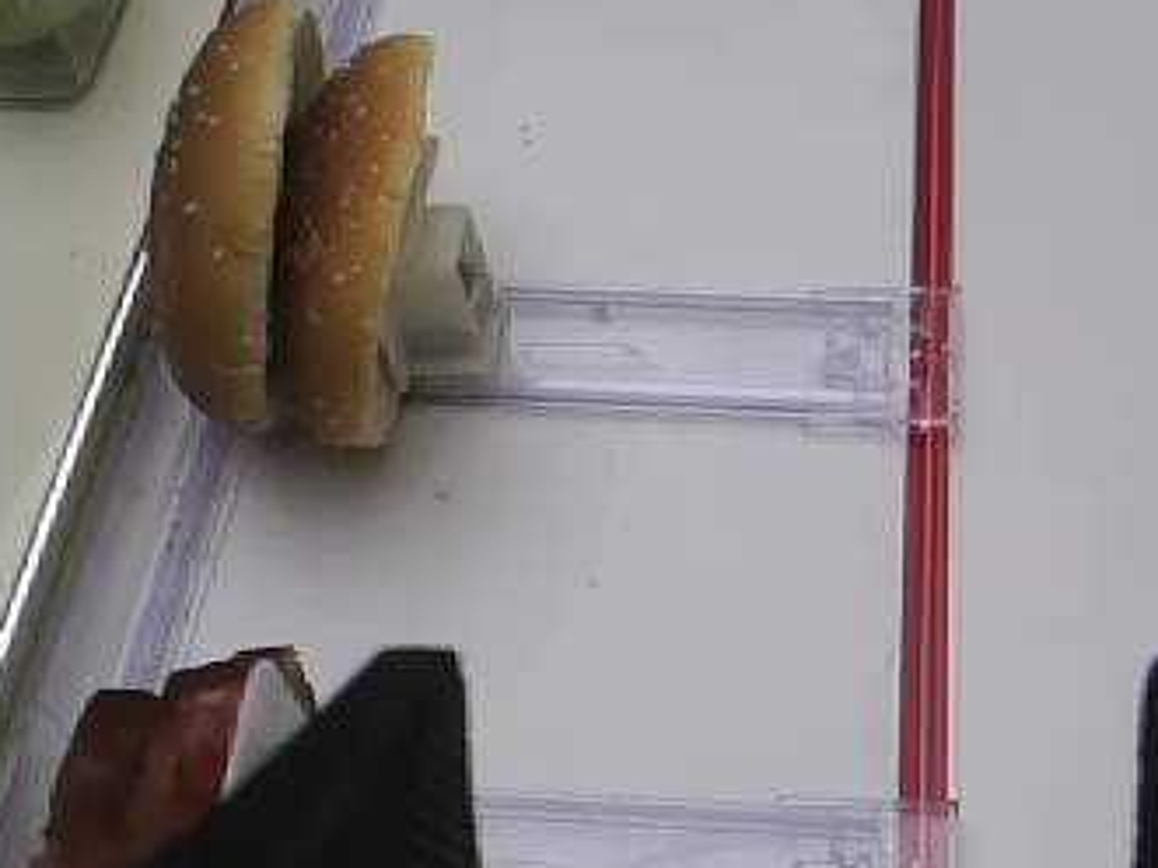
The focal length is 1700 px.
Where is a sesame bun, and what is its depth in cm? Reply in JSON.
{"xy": [257, 68], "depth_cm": 33.5}
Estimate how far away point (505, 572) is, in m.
0.38
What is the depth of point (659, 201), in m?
0.44
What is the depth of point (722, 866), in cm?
33.7
